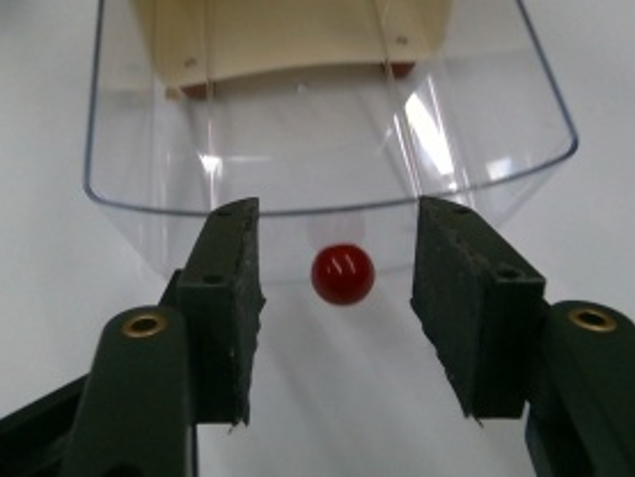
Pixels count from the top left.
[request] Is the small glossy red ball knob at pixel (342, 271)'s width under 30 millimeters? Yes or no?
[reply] yes
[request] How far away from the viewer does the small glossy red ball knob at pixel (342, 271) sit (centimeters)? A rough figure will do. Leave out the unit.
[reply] 13
